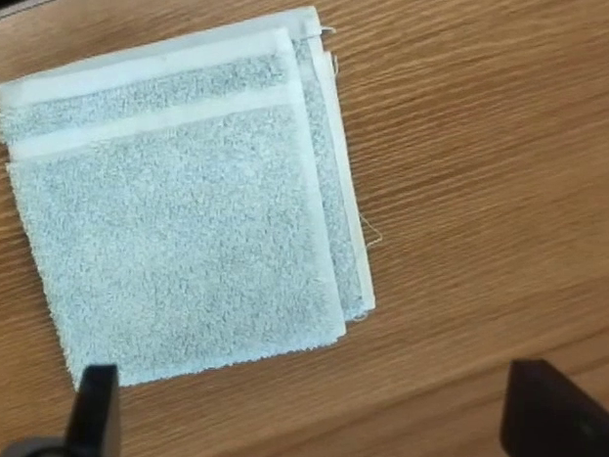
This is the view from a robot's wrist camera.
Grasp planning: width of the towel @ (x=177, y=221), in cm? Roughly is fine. 17
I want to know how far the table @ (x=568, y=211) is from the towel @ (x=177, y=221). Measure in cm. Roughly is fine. 22
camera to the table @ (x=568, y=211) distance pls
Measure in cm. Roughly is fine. 41
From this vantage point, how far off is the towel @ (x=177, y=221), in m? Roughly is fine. 0.37
